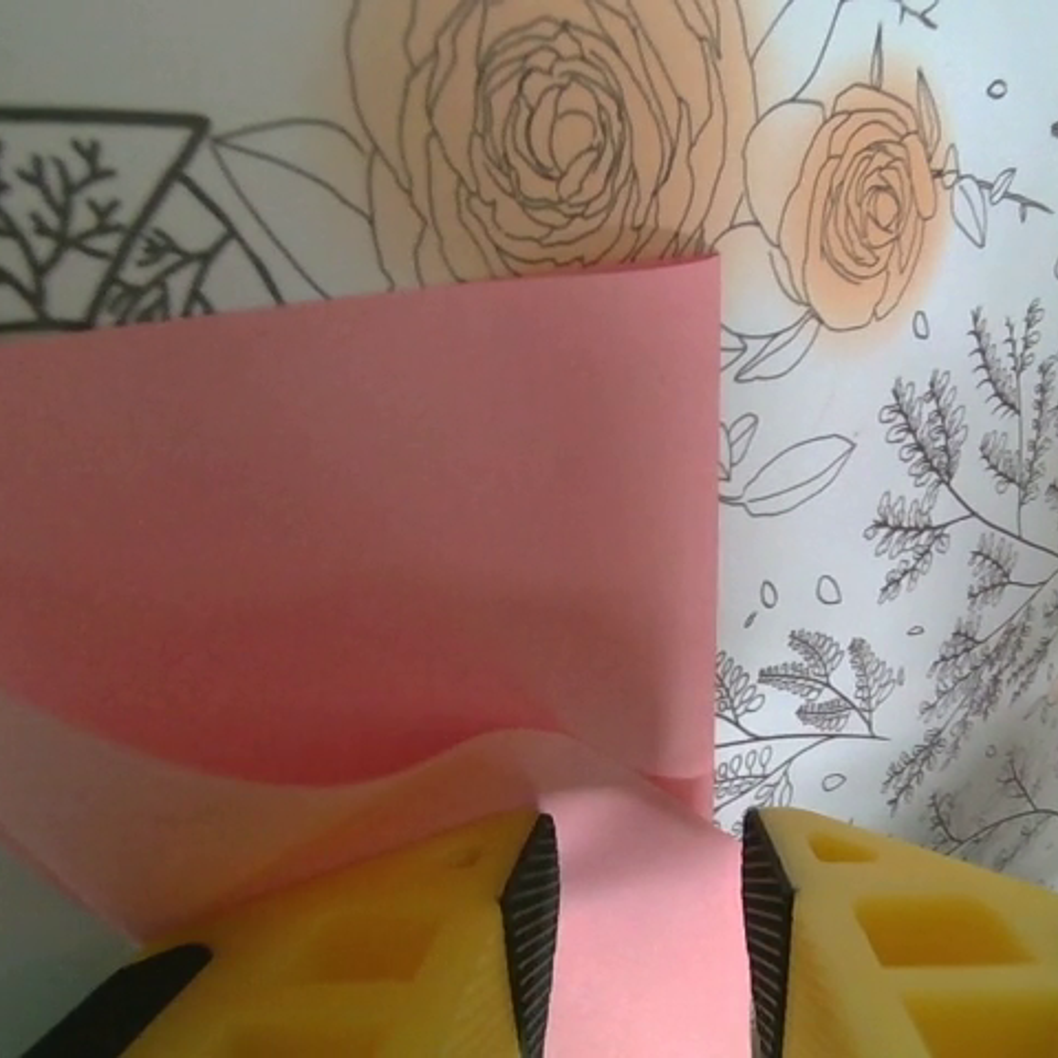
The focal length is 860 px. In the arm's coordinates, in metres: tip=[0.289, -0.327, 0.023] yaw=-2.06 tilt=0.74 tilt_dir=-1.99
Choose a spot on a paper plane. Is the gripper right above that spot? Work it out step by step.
Paper plane: at (316, 552)
Where the gripper would land: (606, 812)
Offset right in the picture ≈ -0.027 m
Offset up in the picture ≈ 0.041 m
Picture right, in the arm's axes = (cos(yaw), sin(yaw)) = (cos(-2.06), sin(-2.06)) = (-0.470, -0.883)
Picture up, in the arm's axes = (-sin(yaw), cos(yaw)) = (0.883, -0.470)
Move = offset right × picture right + offset up × picture up = -0.027 × (-0.470, -0.883) + 0.041 × (0.883, -0.470) = (0.049, 0.005) m
Goal = tip + move = (0.289, -0.327) + (0.049, 0.005) = (0.338, -0.322) m
Length of the move = √(0.049² + 0.005²) = 0.049 m
Lined up (within 0.02 m)? 0.049 ≥ 0.02, so no
